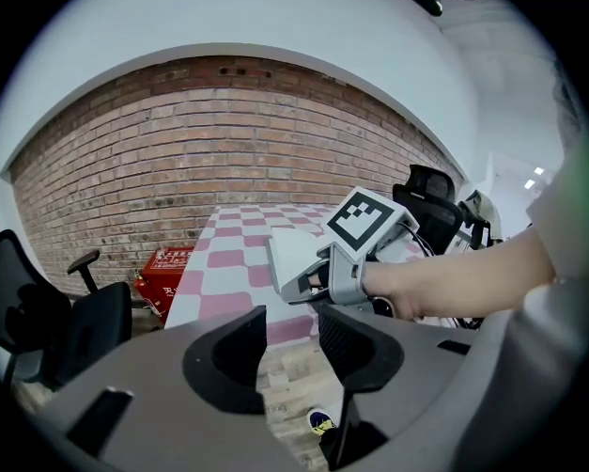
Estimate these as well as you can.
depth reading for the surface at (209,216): 63.1 cm
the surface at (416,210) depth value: 68.8 cm
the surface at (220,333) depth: 5.5 cm
